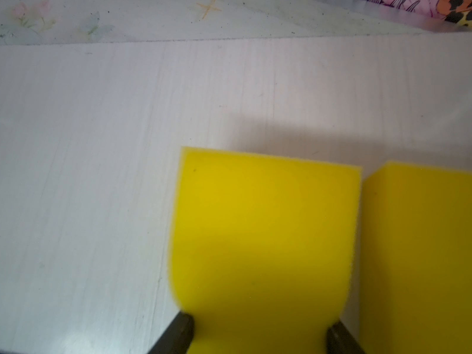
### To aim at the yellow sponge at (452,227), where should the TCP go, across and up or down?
8.3 cm right / 3.7 cm up.

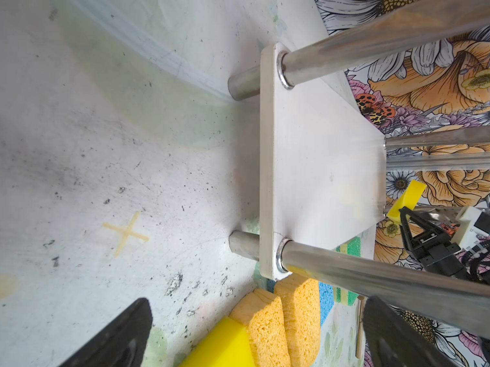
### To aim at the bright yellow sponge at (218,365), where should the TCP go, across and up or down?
3.5 cm left / 12.8 cm down.

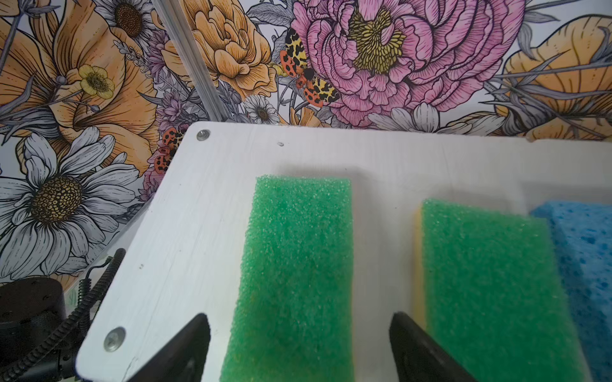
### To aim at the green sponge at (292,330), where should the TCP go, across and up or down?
0.3 cm left / 1.8 cm down.

